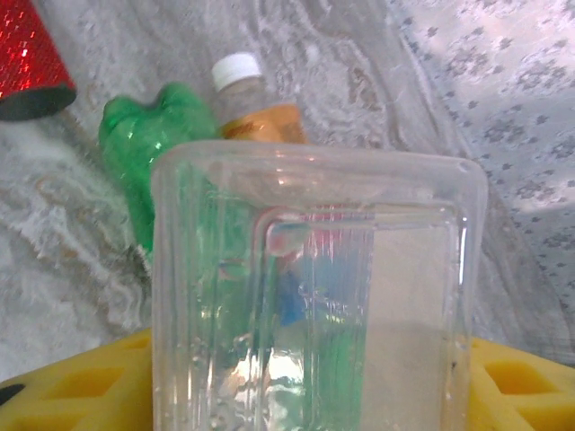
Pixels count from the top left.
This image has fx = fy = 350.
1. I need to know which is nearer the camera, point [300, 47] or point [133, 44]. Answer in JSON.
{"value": "point [133, 44]"}
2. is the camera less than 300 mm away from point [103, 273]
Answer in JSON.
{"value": true}
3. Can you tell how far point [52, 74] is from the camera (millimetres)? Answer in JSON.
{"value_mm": 156}
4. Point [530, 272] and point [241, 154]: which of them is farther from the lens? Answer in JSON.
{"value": "point [530, 272]"}
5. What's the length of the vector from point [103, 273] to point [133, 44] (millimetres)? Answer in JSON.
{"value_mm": 140}
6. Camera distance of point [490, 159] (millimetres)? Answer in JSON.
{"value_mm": 531}
